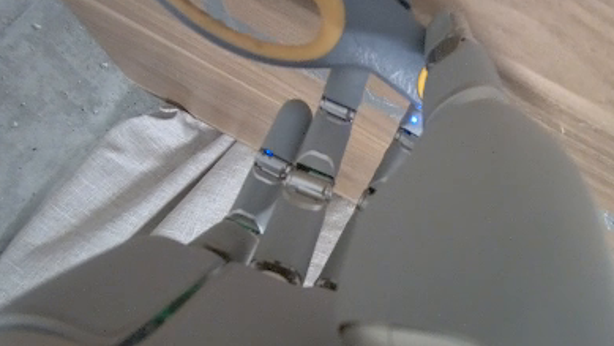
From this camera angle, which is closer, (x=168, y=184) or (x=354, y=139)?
(x=354, y=139)

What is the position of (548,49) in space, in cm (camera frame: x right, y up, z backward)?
(11.7, 5.6, -15.3)

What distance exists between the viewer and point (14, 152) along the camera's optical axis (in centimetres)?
48.0

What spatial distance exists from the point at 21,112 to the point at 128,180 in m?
0.120

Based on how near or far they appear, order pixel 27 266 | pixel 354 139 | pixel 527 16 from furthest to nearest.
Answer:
pixel 27 266, pixel 354 139, pixel 527 16

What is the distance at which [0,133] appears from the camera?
0.458 metres

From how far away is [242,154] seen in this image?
0.538 metres

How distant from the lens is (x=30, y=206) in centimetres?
52.3

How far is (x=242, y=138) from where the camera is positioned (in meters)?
0.517

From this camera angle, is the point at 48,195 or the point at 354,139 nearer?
the point at 354,139

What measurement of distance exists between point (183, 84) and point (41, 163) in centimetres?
20.3

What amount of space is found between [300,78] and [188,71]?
0.553 feet

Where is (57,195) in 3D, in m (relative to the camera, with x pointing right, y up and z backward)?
(-0.299, -0.029, -0.517)

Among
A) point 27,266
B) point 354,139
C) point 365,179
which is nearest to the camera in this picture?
point 354,139

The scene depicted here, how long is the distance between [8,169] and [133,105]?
0.495 feet

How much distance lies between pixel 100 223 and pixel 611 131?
1.810ft

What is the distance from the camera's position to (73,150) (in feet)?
1.788

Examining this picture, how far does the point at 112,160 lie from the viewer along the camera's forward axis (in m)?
0.528

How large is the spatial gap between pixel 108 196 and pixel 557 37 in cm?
53.4

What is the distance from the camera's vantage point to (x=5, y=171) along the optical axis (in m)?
0.481

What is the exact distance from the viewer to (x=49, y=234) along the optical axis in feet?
1.653

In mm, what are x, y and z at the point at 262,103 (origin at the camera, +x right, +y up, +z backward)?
(-40, 65, -388)

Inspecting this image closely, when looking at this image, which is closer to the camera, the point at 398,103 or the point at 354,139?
the point at 398,103
